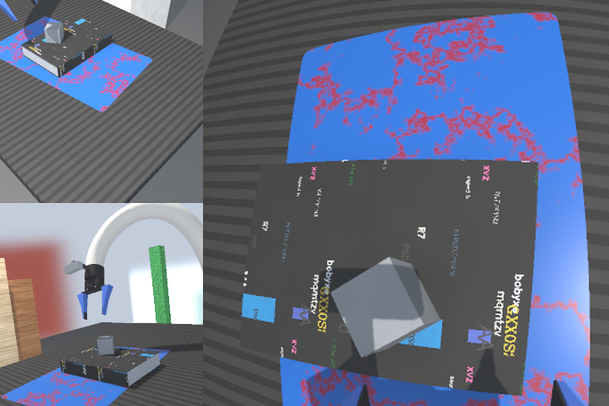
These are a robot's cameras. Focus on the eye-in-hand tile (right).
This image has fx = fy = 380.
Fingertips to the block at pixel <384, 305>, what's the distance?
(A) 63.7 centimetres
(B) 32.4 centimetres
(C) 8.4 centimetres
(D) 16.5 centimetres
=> (C) 8.4 centimetres
